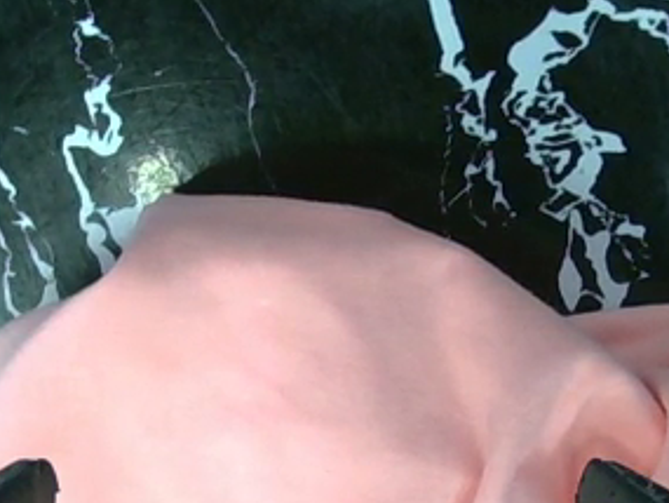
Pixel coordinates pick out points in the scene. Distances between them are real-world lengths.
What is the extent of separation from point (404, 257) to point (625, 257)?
0.075 metres

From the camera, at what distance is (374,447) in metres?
0.234

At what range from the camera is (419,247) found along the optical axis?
23.7 centimetres

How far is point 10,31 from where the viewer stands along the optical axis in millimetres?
282

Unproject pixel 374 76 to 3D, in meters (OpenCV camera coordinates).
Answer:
(0.011, -0.049, 0.268)

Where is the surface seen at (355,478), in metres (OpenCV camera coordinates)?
(0.005, 0.059, 0.236)

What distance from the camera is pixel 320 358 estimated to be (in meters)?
0.233

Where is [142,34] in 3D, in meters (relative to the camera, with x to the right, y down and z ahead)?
(-0.056, -0.063, 0.276)

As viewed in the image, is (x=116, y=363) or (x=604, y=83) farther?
(x=604, y=83)

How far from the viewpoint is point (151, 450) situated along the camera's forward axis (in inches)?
9.83

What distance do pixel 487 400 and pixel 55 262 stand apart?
151 mm

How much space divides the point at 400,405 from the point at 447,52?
0.100 metres

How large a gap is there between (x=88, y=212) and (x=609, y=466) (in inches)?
7.96

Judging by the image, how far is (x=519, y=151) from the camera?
267 millimetres

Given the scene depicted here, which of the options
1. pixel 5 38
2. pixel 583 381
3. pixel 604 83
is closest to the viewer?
pixel 583 381

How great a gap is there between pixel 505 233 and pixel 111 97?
125mm

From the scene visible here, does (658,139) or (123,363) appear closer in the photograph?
(123,363)

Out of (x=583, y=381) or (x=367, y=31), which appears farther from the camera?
(x=367, y=31)

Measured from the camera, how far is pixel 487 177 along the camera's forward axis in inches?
10.65

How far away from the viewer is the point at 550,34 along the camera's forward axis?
25.8 centimetres

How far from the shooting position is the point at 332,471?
237 mm

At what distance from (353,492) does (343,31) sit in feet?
0.418

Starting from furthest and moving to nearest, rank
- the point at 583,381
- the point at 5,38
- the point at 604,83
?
the point at 5,38 > the point at 604,83 > the point at 583,381
